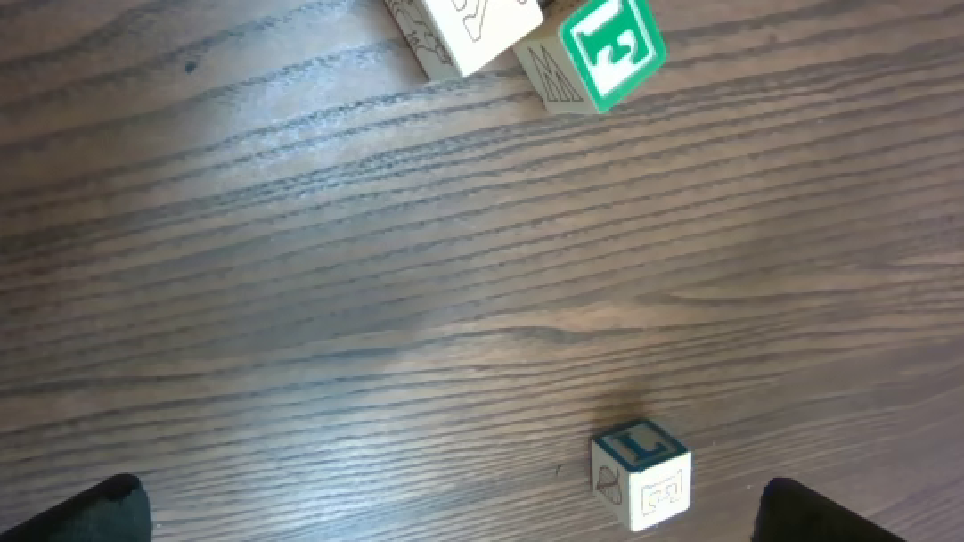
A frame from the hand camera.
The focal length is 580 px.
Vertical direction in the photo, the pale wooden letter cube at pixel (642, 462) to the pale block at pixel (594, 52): up.
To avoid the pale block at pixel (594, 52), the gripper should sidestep left.
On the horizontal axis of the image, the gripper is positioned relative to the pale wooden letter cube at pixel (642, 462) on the left.
